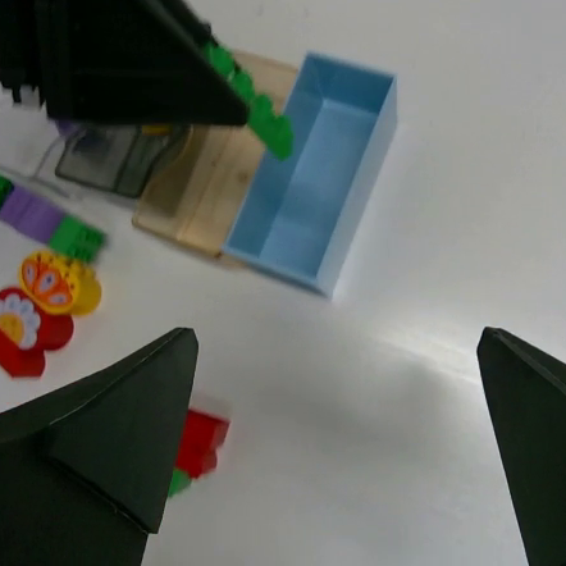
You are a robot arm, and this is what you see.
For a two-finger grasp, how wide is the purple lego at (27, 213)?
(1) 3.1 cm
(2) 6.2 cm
1
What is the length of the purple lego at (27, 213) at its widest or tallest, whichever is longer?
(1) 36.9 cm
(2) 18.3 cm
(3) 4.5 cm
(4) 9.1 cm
3
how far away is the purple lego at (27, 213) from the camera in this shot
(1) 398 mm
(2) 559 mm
1
